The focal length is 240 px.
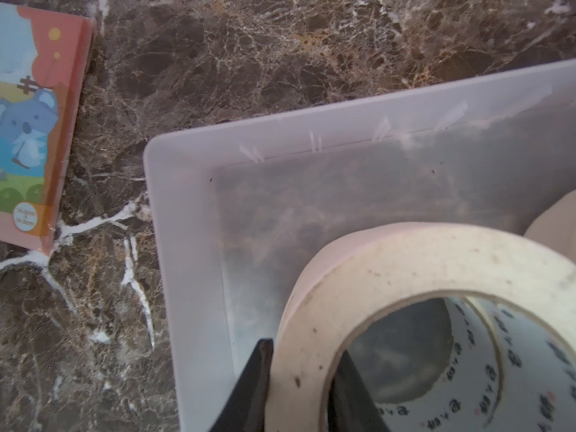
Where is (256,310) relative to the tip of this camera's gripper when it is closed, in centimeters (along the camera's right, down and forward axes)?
(-2.4, 0.4, 5.3)

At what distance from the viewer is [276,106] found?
5.87 inches

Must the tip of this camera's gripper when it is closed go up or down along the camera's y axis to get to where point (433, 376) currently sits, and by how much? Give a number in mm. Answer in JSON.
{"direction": "down", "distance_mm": 35}

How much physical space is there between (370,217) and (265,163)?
7.0 centimetres

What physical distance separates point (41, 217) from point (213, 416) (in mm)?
157

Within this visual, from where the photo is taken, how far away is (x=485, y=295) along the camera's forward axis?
0.211 ft

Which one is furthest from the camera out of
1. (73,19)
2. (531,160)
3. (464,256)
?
(73,19)

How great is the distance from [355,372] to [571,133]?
16.8 cm

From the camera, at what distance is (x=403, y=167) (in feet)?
0.449

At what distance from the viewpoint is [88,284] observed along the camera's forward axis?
168 mm

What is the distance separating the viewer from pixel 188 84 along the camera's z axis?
0.517ft

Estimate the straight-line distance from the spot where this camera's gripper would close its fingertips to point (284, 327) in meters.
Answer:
0.034

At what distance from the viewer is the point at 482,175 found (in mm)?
130

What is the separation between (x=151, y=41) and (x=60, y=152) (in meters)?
0.089

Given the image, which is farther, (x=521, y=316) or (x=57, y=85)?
(x=57, y=85)

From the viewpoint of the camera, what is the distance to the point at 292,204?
0.480 feet

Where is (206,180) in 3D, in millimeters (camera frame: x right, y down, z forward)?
(-49, -21, 152)

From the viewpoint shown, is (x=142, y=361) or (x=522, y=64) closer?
(x=522, y=64)

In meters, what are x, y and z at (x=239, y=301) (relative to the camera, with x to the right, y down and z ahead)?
(-0.029, 0.049, 0.151)

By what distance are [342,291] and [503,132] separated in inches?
5.48

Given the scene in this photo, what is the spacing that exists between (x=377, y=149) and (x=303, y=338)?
11.0 centimetres

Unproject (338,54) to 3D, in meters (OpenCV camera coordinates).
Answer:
(0.031, -0.091, 0.144)

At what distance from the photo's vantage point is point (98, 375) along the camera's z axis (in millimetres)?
168

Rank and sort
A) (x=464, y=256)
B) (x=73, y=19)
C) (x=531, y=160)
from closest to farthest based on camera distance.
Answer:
1. (x=464, y=256)
2. (x=531, y=160)
3. (x=73, y=19)

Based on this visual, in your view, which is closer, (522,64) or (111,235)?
(522,64)

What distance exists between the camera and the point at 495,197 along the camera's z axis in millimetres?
129

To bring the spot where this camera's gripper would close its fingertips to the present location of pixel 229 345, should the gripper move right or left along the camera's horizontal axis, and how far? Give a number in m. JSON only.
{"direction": "left", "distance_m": 0.041}
